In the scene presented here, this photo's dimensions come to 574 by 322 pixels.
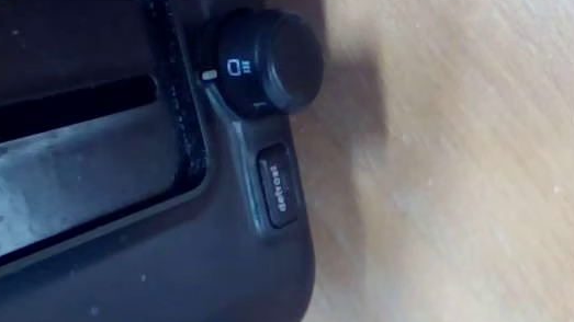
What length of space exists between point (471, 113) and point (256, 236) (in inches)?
3.71

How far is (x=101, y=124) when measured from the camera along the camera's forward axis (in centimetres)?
24.8

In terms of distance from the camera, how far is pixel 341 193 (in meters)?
0.35

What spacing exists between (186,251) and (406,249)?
111mm

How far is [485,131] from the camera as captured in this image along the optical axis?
0.30m

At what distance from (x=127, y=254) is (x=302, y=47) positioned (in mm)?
94

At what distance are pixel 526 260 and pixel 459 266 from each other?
0.099ft

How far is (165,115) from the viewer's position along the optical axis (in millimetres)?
268

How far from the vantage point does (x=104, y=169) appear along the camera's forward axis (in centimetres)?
24.8

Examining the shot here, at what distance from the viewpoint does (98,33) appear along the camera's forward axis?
247mm

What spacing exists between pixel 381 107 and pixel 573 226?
0.301 ft

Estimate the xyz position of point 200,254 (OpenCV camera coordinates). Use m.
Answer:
(-0.029, 0.031, 0.272)

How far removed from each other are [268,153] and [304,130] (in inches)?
2.38

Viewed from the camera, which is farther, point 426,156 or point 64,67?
point 426,156

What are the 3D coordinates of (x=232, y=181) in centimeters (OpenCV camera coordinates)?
(-1.9, 0.7, 28.6)

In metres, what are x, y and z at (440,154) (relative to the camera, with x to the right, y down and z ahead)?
(0.060, -0.003, 0.320)

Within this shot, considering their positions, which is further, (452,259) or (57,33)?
(452,259)

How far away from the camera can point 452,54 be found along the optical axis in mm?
308

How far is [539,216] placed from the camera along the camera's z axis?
11.76 inches

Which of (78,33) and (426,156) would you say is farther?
(426,156)

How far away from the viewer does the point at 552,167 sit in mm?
291
